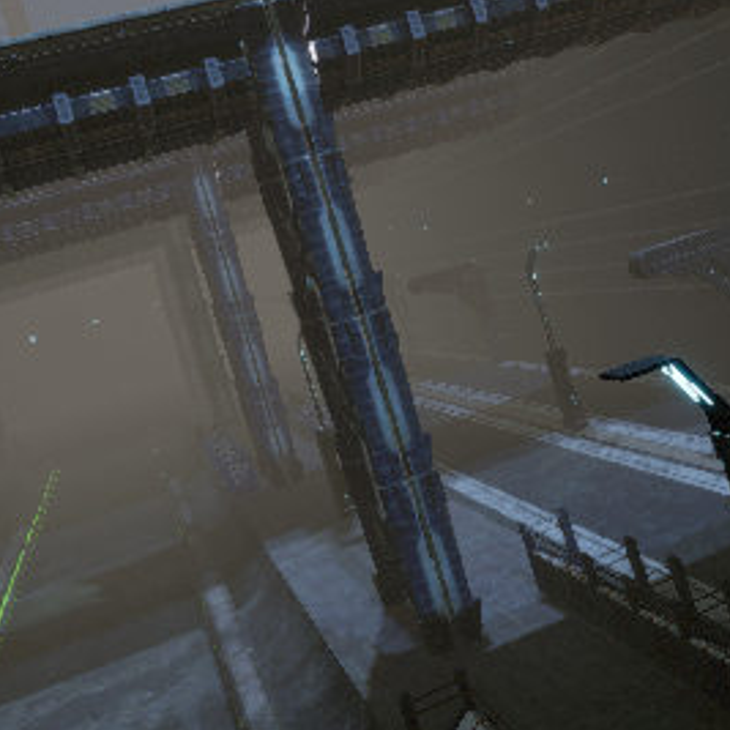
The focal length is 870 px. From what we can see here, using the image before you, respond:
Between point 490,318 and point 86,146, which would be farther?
point 490,318

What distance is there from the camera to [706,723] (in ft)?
42.2

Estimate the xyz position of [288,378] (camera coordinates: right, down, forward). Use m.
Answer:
(-5.20, 0.54, 58.52)

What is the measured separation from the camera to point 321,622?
19402 millimetres

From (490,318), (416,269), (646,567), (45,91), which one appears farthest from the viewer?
(416,269)

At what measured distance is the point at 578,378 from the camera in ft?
113

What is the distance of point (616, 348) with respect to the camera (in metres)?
33.4

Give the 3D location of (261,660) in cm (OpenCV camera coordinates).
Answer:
(-242, 639, 2099)

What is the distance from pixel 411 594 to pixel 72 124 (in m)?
10.4

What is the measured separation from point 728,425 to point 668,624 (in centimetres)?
694

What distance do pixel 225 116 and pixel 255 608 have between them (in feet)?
43.9

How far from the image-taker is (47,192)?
27.9 meters

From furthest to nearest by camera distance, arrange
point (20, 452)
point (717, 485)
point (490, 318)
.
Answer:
point (20, 452) > point (490, 318) > point (717, 485)

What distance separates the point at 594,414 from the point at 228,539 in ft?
40.9

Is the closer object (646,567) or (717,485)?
(646,567)

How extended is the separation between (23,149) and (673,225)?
20390 millimetres

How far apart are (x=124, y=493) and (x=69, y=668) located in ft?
65.5

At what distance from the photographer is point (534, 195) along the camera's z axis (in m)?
34.8

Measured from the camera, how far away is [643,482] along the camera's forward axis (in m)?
21.9

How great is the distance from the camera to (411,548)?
16278 millimetres

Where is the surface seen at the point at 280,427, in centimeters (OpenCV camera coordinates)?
(-300, 194, 3074)

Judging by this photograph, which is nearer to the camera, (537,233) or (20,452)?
(537,233)

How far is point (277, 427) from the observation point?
30.7 meters
